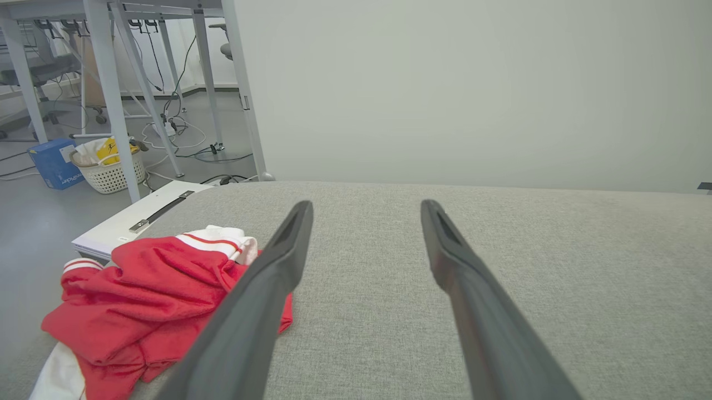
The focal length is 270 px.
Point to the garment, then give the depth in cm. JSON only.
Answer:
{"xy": [149, 289], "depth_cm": 21.7}

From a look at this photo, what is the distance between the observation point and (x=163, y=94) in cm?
232.5

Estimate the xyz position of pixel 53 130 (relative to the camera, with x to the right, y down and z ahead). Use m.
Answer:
(-2.238, -0.454, 1.901)

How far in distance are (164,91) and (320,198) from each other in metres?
2.667

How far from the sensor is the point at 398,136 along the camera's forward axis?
0.663 m

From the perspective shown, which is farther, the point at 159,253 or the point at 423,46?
the point at 423,46

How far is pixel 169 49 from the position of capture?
2096 mm

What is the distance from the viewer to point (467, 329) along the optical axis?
0.213ft

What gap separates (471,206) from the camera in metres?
0.401

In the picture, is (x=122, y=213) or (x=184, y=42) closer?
(x=122, y=213)

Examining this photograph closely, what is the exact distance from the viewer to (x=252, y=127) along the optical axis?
0.701 meters

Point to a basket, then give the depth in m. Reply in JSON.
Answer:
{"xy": [110, 167], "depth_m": 1.118}

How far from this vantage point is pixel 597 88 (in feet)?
1.796

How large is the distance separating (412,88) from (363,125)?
141 millimetres

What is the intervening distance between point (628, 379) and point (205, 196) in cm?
56.3

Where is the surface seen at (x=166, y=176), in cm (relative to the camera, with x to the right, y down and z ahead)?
(-89.9, -6.9, 127.9)

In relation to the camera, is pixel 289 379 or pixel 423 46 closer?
pixel 289 379

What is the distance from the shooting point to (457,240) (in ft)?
0.274

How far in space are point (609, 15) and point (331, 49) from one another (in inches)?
21.16
